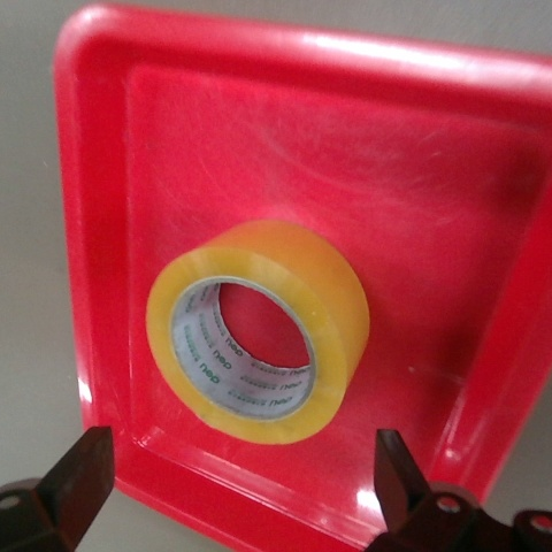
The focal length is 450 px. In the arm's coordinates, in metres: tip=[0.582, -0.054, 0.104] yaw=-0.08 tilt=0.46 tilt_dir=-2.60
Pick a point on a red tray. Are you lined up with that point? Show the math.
Red tray: pixel (472, 177)
Spot straight below the gripper: (327, 318)
Error right in the image ≈ 0.067 m
Error up in the image ≈ 0.083 m
Image right, in the arm's axes = (cos(yaw), sin(yaw)) = (cos(-0.08), sin(-0.08)) = (0.997, -0.080)
Image up, in the arm's axes = (-sin(yaw), cos(yaw)) = (0.080, 0.997)
Move = error right * image right + error up * image up = 0.067 * (0.997, -0.080) + 0.083 * (0.080, 0.997) = (0.073, 0.077) m
Goal = tip + move = (0.582, -0.054) + (0.073, 0.077) = (0.655, 0.023) m
Distance to move = sqrt(0.073^2 + 0.077^2) = 0.106 m
Lined up (within 0.02 m)? 0.106 >= 0.02, so no
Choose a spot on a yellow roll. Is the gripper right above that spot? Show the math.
Yellow roll: pixel (257, 401)
Spot straight below the gripper: (327, 318)
Error right in the image ≈ -0.029 m
Error up in the image ≈ -0.041 m
Image right, in the arm's axes = (cos(yaw), sin(yaw)) = (cos(-0.08), sin(-0.08)) = (0.997, -0.080)
Image up, in the arm's axes = (-sin(yaw), cos(yaw)) = (0.080, 0.997)
Move = error right * image right + error up * image up = -0.029 * (0.997, -0.080) + (-0.041) * (0.080, 0.997) = (-0.032, -0.039) m
Goal = tip + move = (0.582, -0.054) + (-0.032, -0.039) = (0.550, -0.093) m
Distance to move = sqrt((-0.032)^2 + (-0.039)^2) = 0.050 m
Lined up (within 0.02 m)? 0.050 >= 0.02, so no
